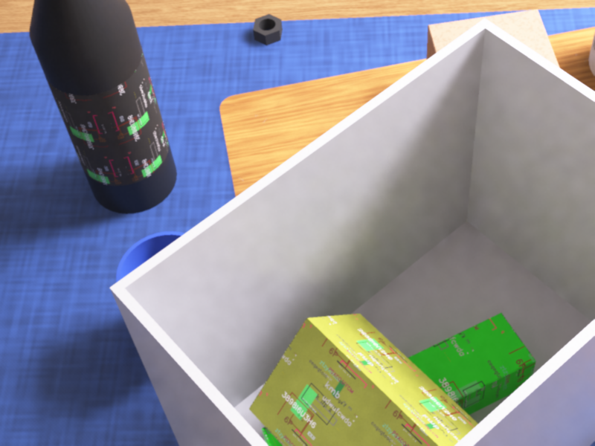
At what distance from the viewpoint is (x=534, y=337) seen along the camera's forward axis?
0.77m

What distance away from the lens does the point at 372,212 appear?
711 millimetres

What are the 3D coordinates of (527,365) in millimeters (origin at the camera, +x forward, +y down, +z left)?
(715, 100, -162)

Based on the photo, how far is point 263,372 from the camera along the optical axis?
2.467ft

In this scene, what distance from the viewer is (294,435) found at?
0.68 meters

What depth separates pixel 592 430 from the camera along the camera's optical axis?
2.257 ft

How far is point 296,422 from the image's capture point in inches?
26.67

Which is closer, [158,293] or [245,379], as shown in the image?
[158,293]

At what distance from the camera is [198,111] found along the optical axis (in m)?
0.93

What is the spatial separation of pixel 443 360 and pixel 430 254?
0.12 m

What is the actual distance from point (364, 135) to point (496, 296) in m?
0.22

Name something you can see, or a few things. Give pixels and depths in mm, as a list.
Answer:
- nut (265, 24): 984 mm

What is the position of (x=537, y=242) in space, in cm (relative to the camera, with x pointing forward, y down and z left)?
(76.7, 1.5, -18.1)

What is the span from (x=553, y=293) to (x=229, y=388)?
0.26 meters

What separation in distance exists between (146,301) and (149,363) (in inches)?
1.97

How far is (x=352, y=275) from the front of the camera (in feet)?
2.47

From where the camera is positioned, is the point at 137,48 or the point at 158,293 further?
the point at 137,48

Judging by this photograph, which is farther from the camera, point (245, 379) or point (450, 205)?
point (450, 205)
